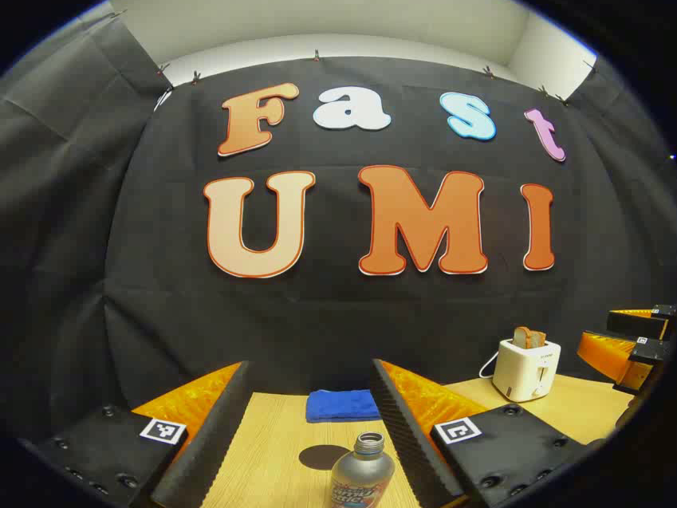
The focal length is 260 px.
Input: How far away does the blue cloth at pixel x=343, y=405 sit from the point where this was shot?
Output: 50.0 centimetres.
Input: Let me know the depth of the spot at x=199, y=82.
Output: 65.8 centimetres.
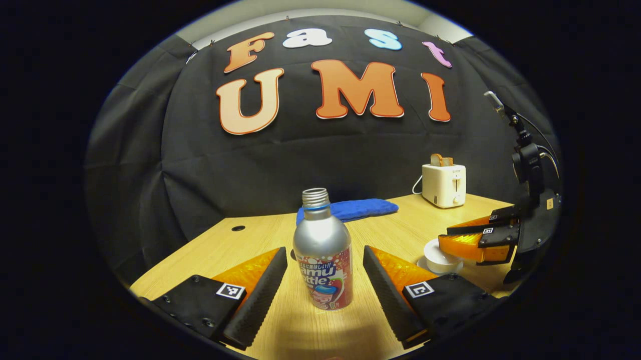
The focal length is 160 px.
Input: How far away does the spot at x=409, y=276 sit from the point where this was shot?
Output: 7.9 centimetres.
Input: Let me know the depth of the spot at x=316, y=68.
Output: 48.3 centimetres.
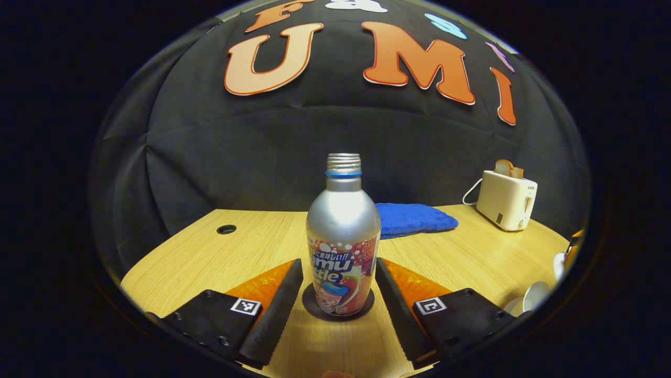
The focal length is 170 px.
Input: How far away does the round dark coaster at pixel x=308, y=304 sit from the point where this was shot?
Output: 14.8 centimetres.
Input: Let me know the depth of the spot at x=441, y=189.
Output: 46.1 centimetres.
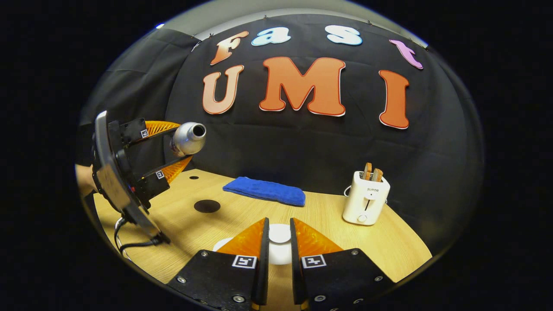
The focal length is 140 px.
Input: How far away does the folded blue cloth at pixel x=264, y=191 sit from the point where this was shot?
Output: 59.9 centimetres.
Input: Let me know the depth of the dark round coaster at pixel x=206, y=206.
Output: 44.4 centimetres.
